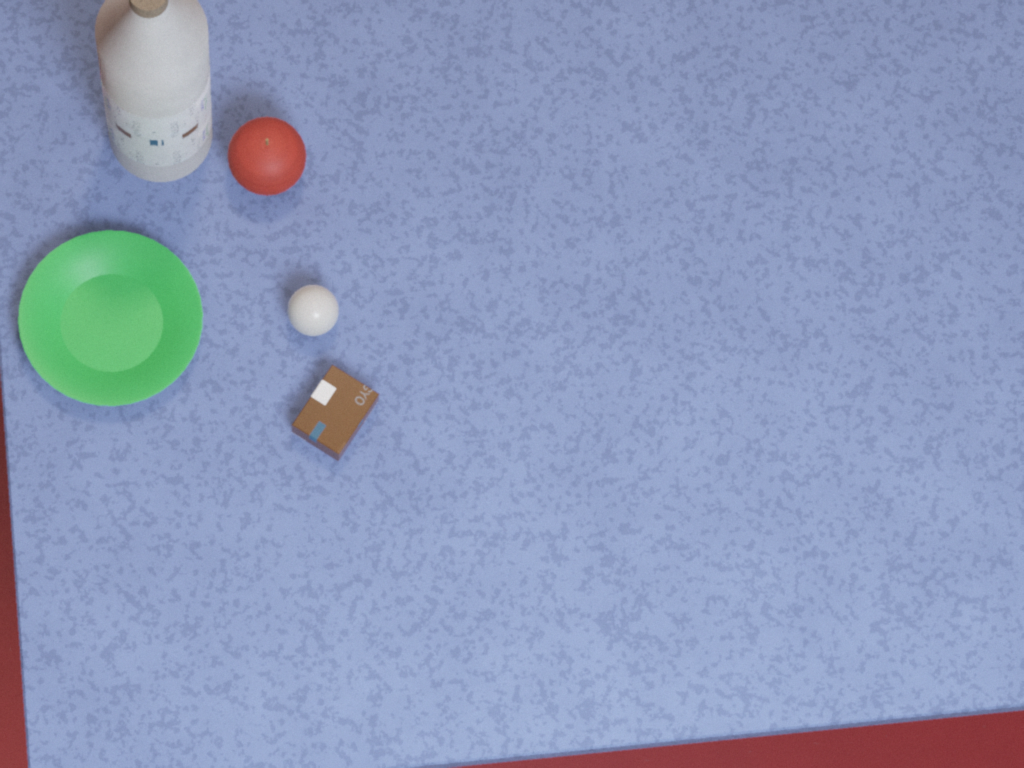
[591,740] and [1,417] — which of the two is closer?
[591,740]

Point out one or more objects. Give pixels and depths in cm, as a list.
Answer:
- ball (313, 310): 248.3 cm
- box (335, 412): 247.9 cm

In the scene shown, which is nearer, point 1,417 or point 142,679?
point 142,679

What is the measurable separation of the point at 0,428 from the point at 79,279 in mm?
878

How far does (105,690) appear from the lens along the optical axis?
242.8cm

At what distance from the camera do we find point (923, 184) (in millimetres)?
2603

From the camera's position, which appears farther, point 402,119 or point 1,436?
point 1,436

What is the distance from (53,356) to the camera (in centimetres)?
248.6

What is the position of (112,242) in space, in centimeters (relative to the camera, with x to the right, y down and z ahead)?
(-33.6, -11.9, 251.2)

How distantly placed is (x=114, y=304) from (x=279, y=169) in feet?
0.588

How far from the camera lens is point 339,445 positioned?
247.2 cm

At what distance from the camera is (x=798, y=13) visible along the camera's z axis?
2.635 metres

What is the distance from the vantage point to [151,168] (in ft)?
8.247

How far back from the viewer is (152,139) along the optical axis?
244.4 cm

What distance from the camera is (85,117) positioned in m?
2.556

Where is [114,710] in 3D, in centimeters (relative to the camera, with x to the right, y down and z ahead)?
(-32.2, 26.5, 242.5)

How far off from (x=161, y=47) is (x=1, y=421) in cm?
114.0

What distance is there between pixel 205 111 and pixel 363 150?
6.68 inches
